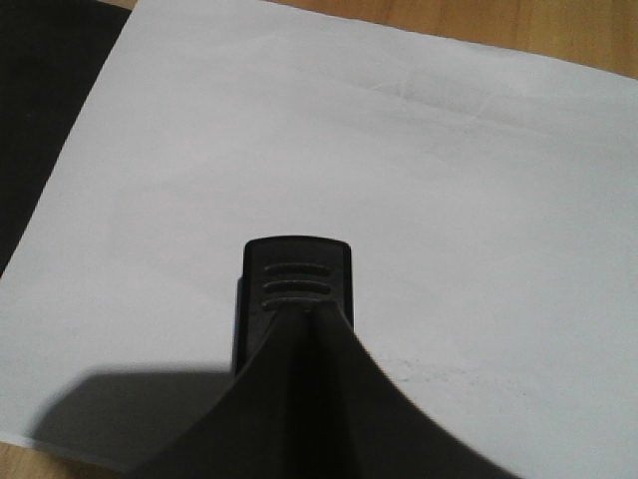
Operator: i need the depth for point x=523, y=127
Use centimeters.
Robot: 23.9 centimetres.
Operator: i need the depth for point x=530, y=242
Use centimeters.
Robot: 21.2 centimetres.
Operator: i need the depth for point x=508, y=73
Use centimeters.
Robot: 25.5 centimetres.
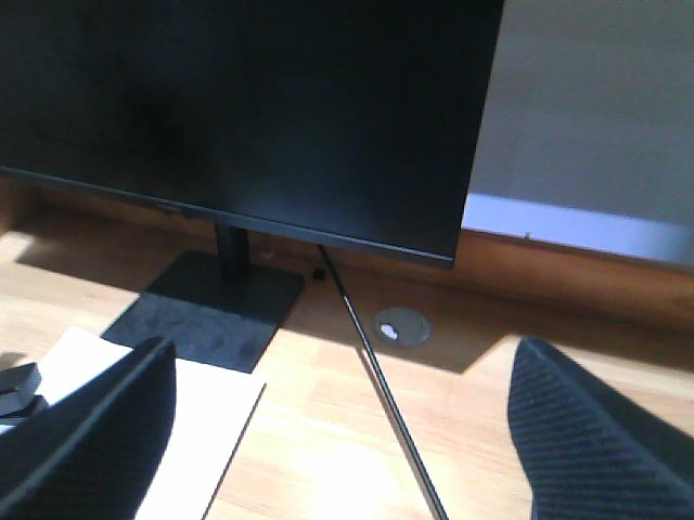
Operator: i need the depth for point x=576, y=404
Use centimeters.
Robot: 9.1 centimetres.
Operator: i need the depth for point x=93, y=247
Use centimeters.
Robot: 72.1 centimetres.
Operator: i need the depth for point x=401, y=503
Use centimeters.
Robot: 43.8 centimetres.
